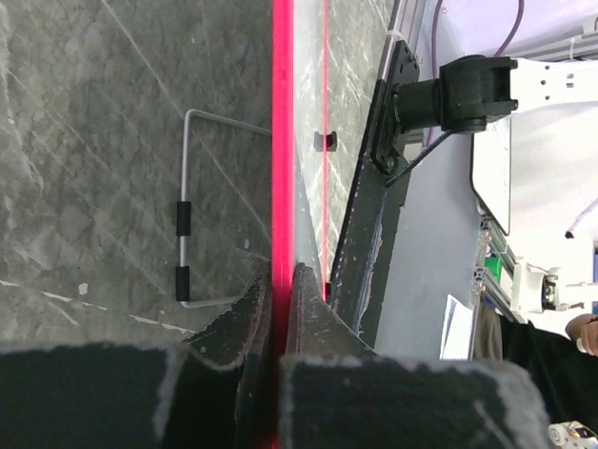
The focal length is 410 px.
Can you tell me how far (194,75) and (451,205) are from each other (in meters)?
0.588

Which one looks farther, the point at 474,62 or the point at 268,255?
the point at 474,62

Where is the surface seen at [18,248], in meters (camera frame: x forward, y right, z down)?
(0.233, -0.159, 0.014)

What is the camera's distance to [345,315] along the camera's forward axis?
490 mm

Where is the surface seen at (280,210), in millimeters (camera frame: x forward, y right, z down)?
(120, -5, -4)

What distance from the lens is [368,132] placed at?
0.531 m

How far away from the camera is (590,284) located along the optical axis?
3.525 ft

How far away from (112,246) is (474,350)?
85.2 centimetres

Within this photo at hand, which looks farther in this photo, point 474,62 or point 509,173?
point 509,173

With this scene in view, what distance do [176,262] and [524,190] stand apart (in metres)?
1.768

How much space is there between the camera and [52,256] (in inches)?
9.70

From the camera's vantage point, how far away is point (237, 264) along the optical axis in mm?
360

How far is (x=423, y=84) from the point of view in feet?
1.746

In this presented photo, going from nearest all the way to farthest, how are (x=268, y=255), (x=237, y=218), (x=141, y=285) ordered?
1. (x=141, y=285)
2. (x=237, y=218)
3. (x=268, y=255)

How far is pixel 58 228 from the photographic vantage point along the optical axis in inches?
9.80

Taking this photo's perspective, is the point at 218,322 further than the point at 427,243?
No

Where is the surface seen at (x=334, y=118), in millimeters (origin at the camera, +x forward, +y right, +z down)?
(470, 41, -121)

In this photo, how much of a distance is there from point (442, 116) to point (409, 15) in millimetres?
212

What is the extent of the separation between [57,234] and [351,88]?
1.215 feet

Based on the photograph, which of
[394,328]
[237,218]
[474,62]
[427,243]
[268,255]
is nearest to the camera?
[237,218]

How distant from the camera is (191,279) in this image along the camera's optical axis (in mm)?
323

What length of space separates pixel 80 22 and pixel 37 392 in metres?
0.288

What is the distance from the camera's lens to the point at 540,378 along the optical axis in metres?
1.066
